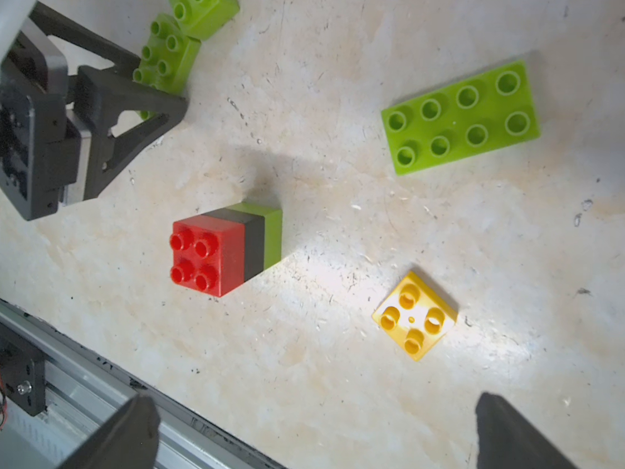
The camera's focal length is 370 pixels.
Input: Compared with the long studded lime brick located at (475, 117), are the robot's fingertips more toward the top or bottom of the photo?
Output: bottom
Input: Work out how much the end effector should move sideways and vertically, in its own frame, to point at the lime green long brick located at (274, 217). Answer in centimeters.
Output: 2.7 centimeters left / 2.5 centimeters down
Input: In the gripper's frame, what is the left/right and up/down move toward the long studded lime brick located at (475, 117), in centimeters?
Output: 6.9 centimeters right / 4.1 centimeters up
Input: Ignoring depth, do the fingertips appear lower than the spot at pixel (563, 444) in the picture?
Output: no
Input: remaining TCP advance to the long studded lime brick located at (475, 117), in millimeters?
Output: 100 millimeters
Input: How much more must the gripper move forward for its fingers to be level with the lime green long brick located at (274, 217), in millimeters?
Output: 130 millimeters
